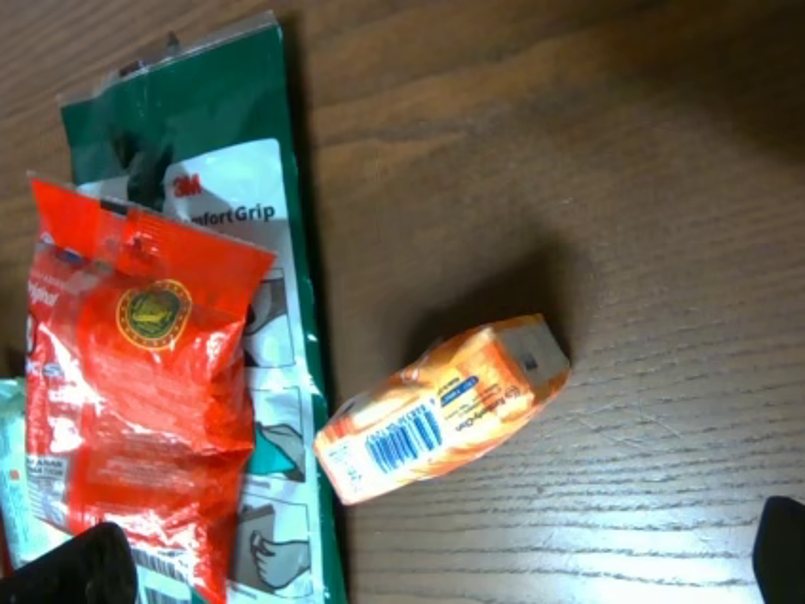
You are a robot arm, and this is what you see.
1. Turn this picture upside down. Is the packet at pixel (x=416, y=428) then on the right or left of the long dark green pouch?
left
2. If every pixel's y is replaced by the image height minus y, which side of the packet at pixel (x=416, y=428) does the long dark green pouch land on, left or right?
left
